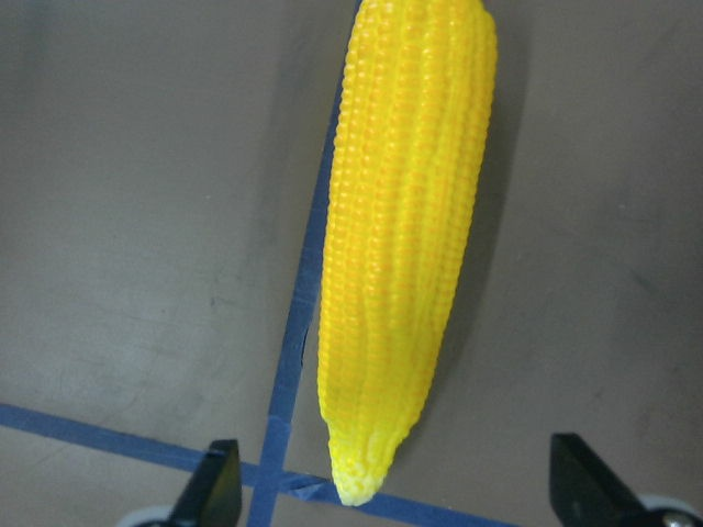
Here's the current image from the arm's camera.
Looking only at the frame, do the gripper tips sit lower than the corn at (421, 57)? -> Yes.
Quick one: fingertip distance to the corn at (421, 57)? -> ~5 in.
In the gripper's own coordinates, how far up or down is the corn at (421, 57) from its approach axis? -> 5 in up.
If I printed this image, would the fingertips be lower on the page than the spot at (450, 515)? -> No.
